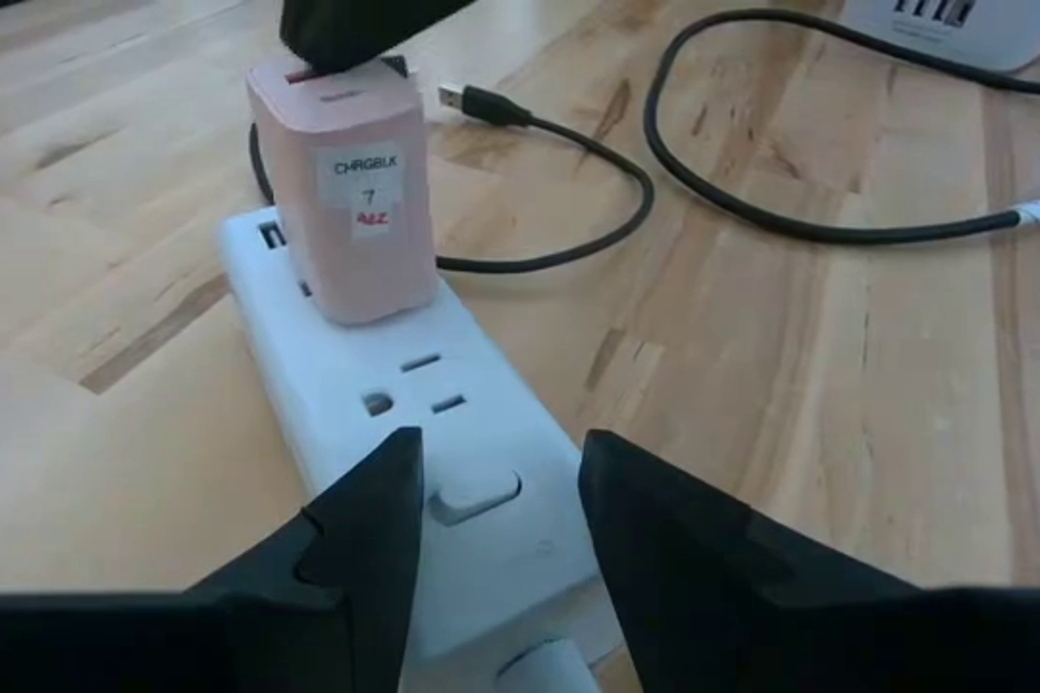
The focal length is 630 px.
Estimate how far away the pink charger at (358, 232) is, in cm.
12.7
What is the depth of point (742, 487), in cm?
15.4
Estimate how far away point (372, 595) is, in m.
0.067
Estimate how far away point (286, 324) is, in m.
0.140
